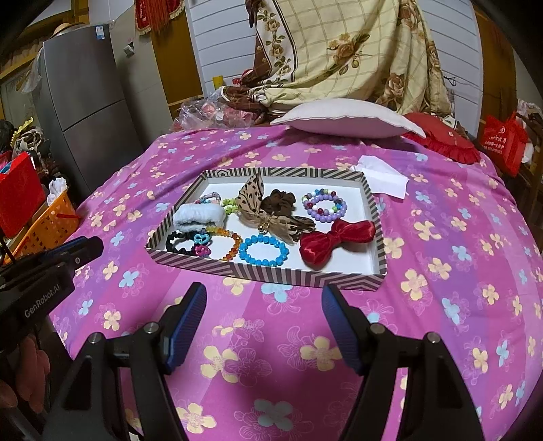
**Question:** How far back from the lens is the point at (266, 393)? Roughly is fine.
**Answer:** I'd say 6 in.

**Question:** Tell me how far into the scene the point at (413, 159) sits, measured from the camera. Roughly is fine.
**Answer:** Somewhere near 16 in.

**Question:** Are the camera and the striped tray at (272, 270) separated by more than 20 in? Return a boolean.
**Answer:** False

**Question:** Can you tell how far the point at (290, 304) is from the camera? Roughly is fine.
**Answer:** It's 9 in away.

